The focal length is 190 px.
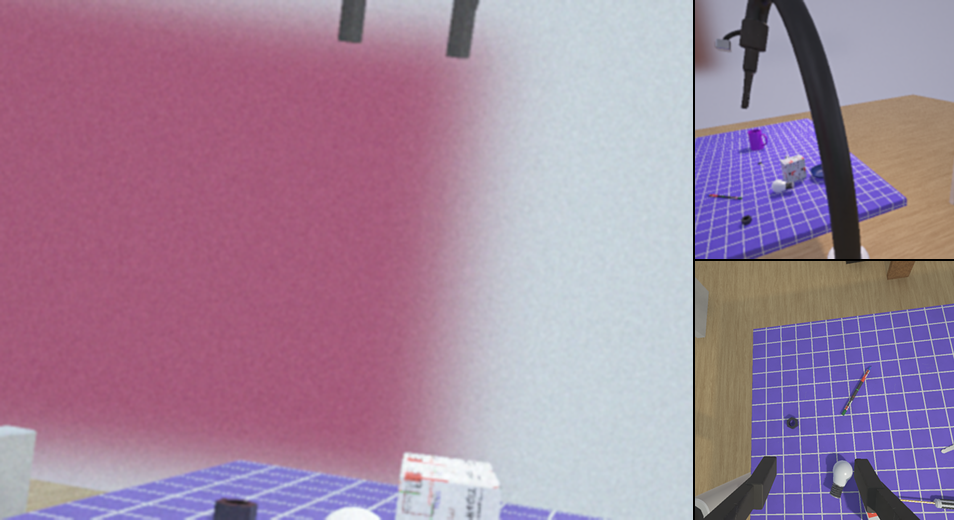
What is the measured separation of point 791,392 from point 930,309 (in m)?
0.42

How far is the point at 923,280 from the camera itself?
1.51 metres

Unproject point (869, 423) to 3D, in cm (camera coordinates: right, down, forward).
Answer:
(10.6, 7.9, 45.4)

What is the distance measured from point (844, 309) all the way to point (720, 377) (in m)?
1.13

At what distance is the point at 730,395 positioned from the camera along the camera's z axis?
1.44 metres

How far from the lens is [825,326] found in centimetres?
51.9

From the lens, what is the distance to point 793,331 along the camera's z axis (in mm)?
524

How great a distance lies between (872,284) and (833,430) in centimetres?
148.7

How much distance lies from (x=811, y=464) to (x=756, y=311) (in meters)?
1.52

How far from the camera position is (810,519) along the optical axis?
420 mm

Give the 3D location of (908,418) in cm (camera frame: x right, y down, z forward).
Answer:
(19.5, 6.6, 45.0)

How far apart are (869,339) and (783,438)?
33.4 cm

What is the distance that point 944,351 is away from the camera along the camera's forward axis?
0.48 m

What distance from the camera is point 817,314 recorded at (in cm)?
152.5

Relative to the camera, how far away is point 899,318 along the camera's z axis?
19.88 inches

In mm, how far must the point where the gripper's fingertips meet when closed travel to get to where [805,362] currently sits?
379

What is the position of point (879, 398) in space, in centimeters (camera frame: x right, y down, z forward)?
(13.3, 1.9, 46.5)

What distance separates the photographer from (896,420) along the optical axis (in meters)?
0.45

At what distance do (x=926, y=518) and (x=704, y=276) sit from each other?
2.29 m
